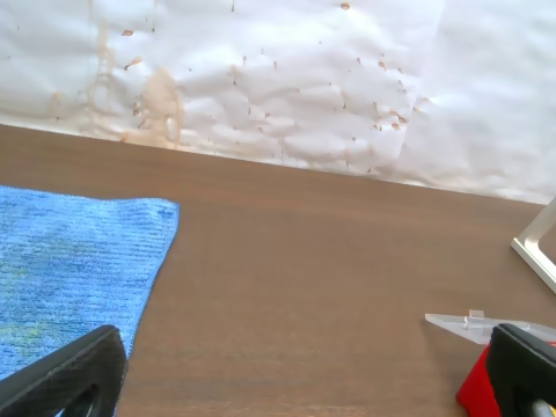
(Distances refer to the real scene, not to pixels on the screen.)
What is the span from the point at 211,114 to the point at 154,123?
90 millimetres

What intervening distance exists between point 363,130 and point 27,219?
0.47 m

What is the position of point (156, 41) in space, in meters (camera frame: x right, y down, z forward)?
(-0.171, -0.238, 0.542)

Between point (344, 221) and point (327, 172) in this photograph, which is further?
point (327, 172)

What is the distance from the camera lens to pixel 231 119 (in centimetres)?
59.7

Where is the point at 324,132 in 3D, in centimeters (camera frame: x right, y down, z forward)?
(7.8, -12.4, 61.2)

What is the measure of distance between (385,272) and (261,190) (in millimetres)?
213

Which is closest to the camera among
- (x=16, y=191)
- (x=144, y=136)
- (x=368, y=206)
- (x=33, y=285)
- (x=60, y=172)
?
(x=33, y=285)

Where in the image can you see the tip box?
[488,383]

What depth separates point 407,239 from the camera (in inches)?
19.30

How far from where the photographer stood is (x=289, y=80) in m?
0.57

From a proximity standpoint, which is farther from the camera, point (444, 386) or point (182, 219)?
point (182, 219)

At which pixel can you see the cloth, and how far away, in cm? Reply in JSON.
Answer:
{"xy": [28, 272], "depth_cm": 33.0}

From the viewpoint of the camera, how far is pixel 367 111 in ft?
1.96

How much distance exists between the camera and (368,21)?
53.8 centimetres

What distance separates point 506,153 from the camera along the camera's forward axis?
645mm

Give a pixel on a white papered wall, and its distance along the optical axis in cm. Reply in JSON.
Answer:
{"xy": [305, 80], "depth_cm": 57.3}

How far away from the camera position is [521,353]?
0.251 feet

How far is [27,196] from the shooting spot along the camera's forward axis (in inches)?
16.79

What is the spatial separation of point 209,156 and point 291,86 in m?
0.17
